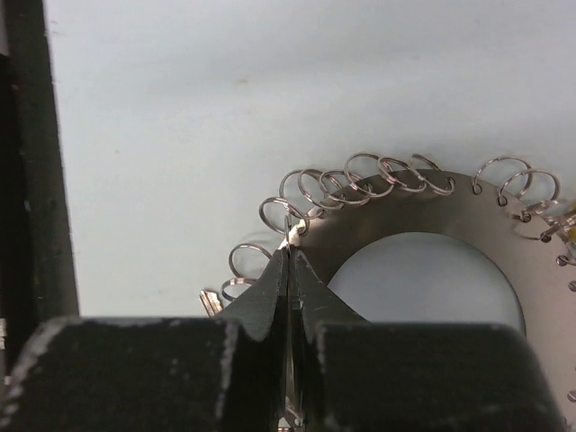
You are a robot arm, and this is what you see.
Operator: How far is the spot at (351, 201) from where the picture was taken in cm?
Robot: 15.8
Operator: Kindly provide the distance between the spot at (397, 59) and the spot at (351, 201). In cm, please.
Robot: 6.8
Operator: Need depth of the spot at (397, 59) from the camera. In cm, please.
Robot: 15.9
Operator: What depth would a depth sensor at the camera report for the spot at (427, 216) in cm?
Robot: 15.6
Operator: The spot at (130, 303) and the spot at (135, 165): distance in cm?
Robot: 6.8
